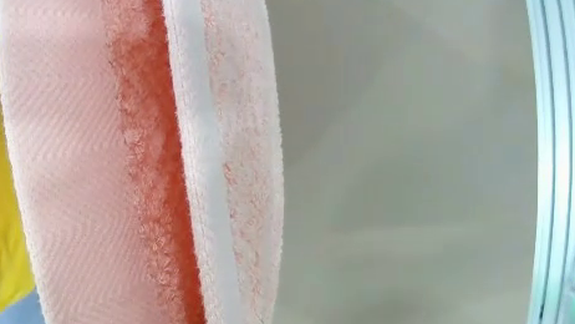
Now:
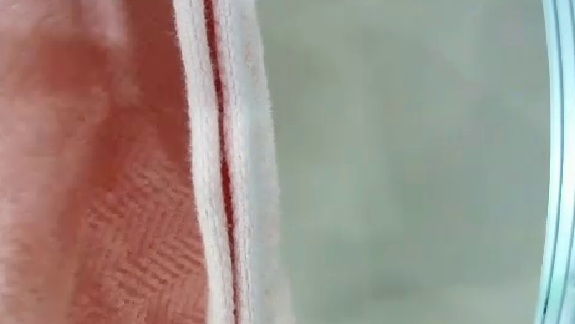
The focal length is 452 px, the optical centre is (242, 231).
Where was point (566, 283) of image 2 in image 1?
[563, 287]
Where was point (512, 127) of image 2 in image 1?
[498, 128]
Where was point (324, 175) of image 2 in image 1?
[308, 180]
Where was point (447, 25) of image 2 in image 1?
[429, 27]
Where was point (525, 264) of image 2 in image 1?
[516, 267]
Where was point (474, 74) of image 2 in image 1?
[458, 75]
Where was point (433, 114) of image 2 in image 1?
[417, 116]
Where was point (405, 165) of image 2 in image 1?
[389, 169]
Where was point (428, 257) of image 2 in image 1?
[416, 262]
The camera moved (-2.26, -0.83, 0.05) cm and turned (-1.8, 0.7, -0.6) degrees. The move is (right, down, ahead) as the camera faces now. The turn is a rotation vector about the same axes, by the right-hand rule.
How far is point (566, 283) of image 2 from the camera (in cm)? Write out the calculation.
In image 1: (563, 287)
Lens distortion: too large to triangulate
Depth ≈ 57.6 cm
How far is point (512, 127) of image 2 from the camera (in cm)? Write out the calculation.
In image 1: (498, 128)
Lens distortion: too large to triangulate
Depth ≈ 42.3 cm
